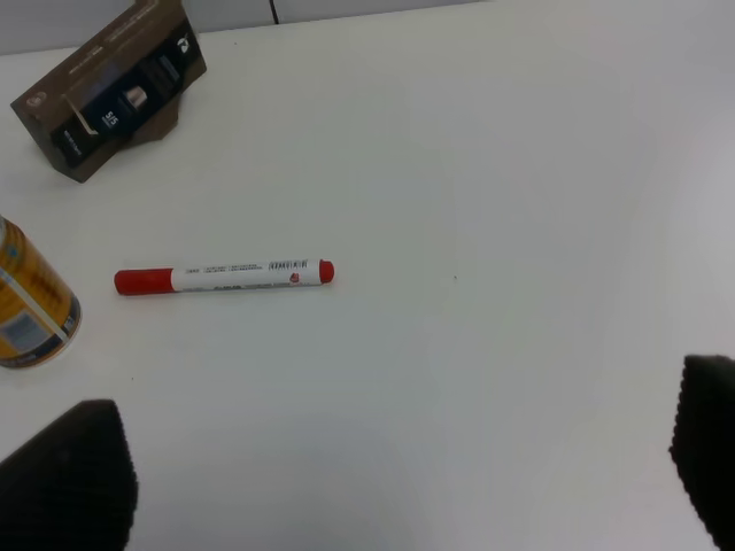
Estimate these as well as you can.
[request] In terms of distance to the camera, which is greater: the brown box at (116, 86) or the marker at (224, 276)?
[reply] The brown box
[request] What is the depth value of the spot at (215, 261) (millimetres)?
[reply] 478 mm
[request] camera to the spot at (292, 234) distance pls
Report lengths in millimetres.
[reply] 487 mm
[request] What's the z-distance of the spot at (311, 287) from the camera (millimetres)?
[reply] 458 mm
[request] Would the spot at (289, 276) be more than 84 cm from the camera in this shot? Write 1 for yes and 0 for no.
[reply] 0
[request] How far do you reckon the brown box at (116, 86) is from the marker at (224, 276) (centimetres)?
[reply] 18.2 cm
